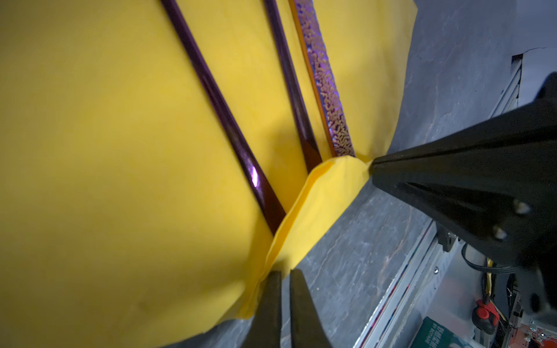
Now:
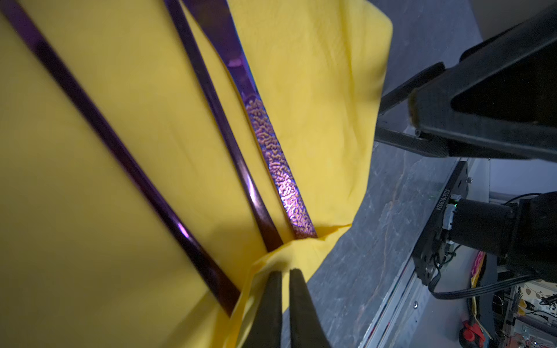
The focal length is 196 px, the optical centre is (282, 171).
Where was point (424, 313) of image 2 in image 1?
[442, 281]
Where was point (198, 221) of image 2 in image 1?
[233, 108]
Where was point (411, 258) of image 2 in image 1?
[433, 221]
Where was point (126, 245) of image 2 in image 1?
[158, 111]
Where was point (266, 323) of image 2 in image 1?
on the gripper
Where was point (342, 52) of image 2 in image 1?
out of view
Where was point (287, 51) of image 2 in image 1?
out of view
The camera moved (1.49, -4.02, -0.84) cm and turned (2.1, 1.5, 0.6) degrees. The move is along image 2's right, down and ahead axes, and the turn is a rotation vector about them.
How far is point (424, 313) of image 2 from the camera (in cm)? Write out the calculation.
Match in image 1: (442, 281)
Lens distortion: small, but non-square pixels can throw off triangulation
Depth by eye ~ 29.4 cm
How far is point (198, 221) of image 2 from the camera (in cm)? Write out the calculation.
Match in image 1: (233, 108)
Lens distortion: small
With the camera's turn undone = (233, 108) rotated by (-2.1, -1.5, -0.6) degrees = (227, 116)
Shift in y = 116 - 221 = -105 px
Pixels from centre = 116 - 171 = -55 px
Depth = (focal length * move down - pixels from centre * move ahead) / shift = (196 * (-4.02) - (-55) * (-0.84)) / (-105) = (-787.92 - 46.2) / (-105) = -834.12 / (-105) = 7.9 cm
